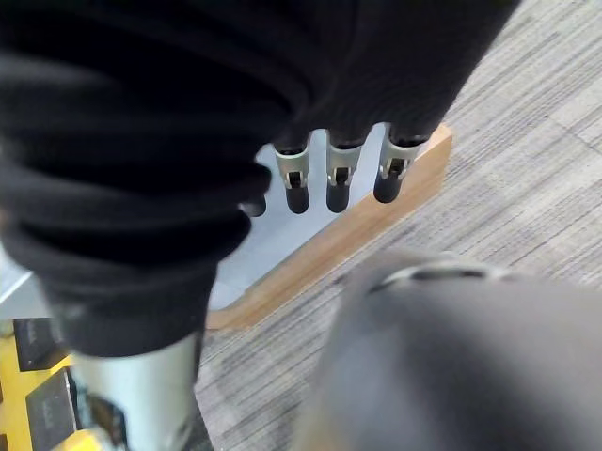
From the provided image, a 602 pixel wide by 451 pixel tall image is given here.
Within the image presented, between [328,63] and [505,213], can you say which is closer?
[328,63]

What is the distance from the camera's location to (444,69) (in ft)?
0.258

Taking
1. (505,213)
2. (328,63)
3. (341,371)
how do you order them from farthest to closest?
(505,213), (341,371), (328,63)

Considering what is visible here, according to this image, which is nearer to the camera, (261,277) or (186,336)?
(186,336)

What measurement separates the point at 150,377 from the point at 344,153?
12.1 centimetres

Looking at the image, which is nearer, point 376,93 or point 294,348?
point 376,93

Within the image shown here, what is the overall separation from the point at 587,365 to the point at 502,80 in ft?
2.053

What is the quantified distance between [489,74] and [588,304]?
569mm

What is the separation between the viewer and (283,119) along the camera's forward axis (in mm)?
69

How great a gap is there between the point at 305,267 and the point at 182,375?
0.405 m

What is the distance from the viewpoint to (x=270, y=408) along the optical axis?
557mm

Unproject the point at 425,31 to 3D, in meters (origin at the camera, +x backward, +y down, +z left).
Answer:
(-0.064, -0.045, -0.030)

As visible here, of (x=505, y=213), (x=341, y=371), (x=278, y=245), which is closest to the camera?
(x=341, y=371)

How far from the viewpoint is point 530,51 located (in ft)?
1.734

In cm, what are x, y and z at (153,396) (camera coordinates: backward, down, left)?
(-9.8, 5.1, 4.3)

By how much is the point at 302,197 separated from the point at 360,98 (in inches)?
3.73

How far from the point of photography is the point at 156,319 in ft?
0.231

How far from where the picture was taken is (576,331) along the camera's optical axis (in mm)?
112

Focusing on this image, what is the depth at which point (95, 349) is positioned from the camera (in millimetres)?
69

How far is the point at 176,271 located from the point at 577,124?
2.239 feet

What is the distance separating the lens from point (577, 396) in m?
0.108

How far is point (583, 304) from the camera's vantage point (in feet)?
0.479

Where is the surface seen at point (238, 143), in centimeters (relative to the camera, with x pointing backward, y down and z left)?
(-6.3, -2.1, 1.0)
